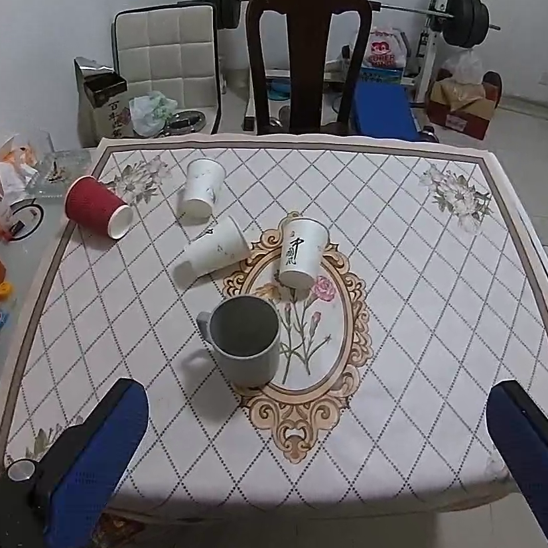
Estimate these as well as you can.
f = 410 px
In the frame, is the white paper cup at <306, 238> to the right or to the left of the red paper cup at <92, 205>? right
Looking at the gripper camera image, is the white paper cup at <306, 238> wider than 1 in? Return a boolean. true
